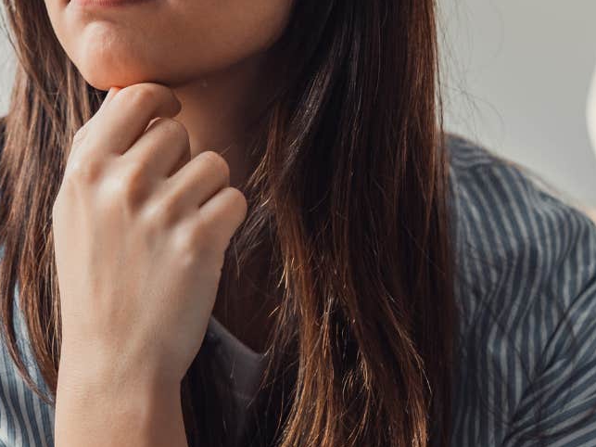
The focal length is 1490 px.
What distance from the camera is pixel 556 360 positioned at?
3.23 ft

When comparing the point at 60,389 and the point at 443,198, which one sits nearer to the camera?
the point at 60,389

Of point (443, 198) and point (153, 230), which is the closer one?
point (153, 230)

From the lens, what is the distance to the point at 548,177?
2582 millimetres

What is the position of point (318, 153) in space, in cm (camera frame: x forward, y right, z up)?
(95, 1, 4)

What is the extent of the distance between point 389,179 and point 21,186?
235 millimetres

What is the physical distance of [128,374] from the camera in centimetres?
81

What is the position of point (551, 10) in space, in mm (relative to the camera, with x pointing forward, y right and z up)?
(2572, 421, 359)

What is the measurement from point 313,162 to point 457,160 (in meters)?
0.18

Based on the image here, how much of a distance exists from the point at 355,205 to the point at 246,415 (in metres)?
0.15

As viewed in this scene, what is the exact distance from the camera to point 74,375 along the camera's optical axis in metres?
0.82

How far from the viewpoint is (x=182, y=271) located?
2.66ft

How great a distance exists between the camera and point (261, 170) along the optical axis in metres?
0.94

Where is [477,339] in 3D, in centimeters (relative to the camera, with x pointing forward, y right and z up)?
(99, 11, -7)

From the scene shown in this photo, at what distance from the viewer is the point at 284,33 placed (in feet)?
3.09

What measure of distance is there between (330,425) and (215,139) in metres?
0.19

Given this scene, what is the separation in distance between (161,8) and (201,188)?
0.35ft

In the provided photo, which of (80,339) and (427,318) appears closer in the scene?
(80,339)

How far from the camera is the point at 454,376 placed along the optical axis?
3.19ft

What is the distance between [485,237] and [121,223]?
11.9 inches

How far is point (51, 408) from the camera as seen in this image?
36.2 inches
